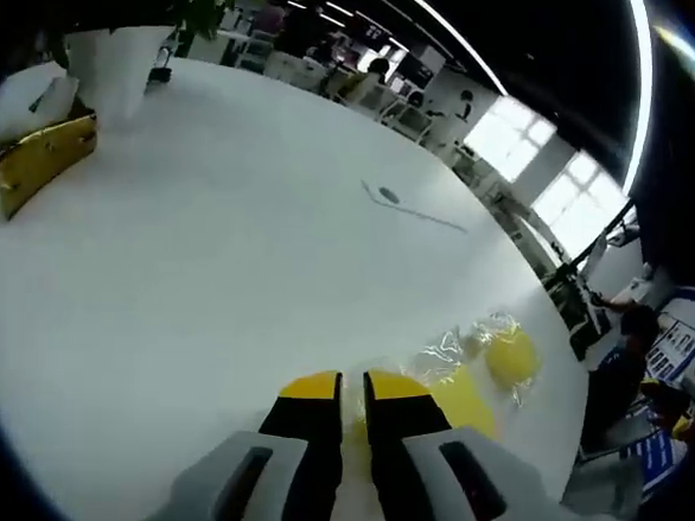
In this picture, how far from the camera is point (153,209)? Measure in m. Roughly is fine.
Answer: 0.16
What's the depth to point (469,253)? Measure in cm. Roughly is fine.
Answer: 45
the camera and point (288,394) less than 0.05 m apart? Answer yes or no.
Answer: No.
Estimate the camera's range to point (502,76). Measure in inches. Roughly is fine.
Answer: 127
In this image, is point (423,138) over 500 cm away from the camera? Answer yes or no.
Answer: No.
